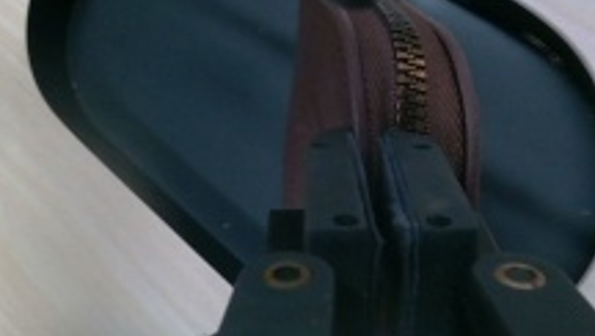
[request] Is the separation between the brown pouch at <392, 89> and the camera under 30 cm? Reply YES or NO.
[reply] YES
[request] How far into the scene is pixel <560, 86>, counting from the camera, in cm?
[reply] Roughly 22.6 cm from the viewpoint.
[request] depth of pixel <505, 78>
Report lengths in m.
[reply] I'd estimate 0.235 m.
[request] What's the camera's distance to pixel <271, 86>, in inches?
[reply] Approximately 10.9 in.
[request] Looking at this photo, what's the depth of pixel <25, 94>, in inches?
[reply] Around 13.2 in.
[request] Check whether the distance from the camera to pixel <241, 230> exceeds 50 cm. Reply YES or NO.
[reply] NO
